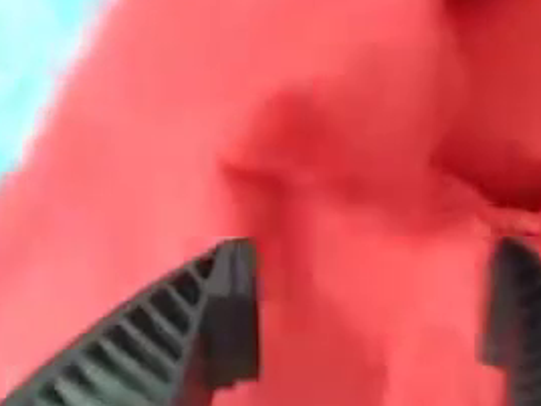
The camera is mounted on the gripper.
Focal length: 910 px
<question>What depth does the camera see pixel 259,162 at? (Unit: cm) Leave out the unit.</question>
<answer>17.5</answer>
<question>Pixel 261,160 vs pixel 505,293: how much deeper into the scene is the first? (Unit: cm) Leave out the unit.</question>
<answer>5.6</answer>
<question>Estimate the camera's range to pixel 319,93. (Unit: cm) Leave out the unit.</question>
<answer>17.4</answer>
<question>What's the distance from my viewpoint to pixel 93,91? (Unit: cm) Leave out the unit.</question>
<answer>18.6</answer>
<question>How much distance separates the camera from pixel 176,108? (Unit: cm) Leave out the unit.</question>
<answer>18.3</answer>
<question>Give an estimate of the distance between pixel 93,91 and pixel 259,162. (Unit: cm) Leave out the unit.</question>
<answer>3.9</answer>
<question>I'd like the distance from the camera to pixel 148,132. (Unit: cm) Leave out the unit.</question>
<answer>18.4</answer>
